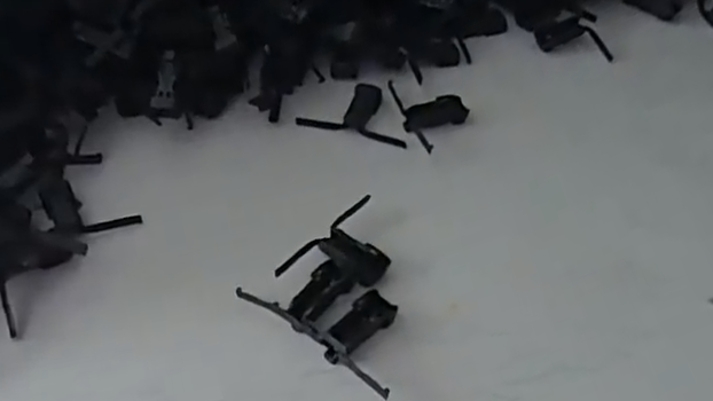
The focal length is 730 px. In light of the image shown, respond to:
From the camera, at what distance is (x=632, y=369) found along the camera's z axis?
402 mm

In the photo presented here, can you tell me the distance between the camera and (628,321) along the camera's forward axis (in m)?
0.425

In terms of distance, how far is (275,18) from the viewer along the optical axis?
22.45 inches

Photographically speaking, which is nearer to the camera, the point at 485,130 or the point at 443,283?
the point at 443,283

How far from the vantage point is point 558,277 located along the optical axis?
0.443m

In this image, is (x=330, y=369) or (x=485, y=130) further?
(x=485, y=130)

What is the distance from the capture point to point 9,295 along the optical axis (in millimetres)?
428

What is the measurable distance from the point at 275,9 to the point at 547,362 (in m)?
0.338

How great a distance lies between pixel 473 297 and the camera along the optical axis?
1.408ft

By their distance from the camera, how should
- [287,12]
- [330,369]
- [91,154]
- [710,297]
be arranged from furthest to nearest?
[287,12], [91,154], [710,297], [330,369]

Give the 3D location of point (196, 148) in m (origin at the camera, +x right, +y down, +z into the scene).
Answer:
(-0.117, -0.038, 0.532)

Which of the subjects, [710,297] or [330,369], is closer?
[330,369]

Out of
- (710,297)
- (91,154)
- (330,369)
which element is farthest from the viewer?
(91,154)

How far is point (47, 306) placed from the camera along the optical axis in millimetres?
432

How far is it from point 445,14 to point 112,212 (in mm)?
313

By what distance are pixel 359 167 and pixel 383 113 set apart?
0.063 meters

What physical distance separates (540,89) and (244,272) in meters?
0.290

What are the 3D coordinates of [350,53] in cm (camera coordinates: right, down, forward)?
(-0.5, -11.9, 58.7)

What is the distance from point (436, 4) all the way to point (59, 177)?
12.85 inches

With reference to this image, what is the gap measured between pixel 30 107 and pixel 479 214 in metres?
0.322

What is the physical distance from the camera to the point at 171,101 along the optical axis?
518 mm

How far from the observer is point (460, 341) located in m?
0.408

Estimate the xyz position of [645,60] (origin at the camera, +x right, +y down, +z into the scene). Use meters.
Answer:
(0.243, -0.118, 0.613)
